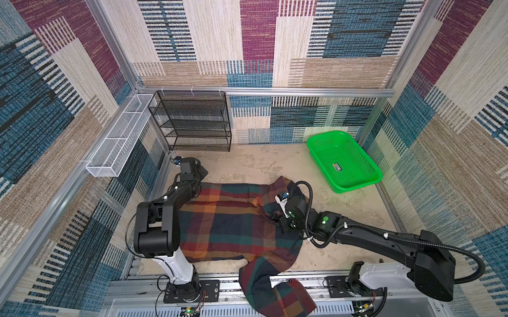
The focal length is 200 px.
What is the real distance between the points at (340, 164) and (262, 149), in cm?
45.7
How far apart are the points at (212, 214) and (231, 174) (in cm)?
25.2
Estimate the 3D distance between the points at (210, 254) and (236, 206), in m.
0.24
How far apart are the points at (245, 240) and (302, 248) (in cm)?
24.0
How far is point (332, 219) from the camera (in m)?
0.58
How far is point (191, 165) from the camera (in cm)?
77.3
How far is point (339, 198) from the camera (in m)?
1.00
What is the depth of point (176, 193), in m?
0.60
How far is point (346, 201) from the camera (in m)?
0.99
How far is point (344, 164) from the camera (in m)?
1.13
